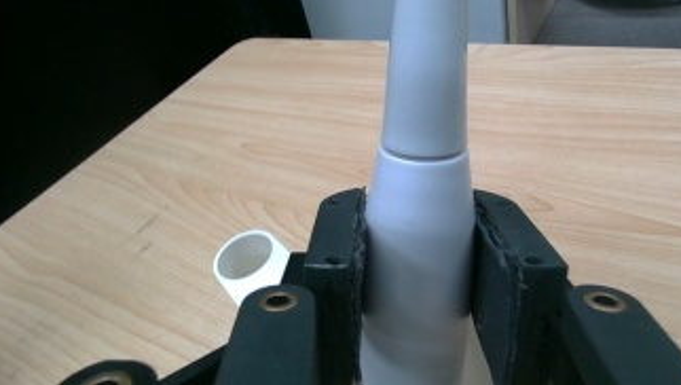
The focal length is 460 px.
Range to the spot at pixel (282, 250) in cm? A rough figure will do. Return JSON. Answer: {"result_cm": 15}
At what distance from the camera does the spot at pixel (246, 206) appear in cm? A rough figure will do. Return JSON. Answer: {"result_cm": 34}
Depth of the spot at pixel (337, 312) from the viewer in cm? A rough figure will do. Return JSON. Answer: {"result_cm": 8}
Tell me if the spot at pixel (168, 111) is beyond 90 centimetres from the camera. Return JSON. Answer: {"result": false}
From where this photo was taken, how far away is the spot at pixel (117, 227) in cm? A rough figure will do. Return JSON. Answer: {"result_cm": 36}
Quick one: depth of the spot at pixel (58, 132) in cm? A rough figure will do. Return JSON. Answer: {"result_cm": 102}
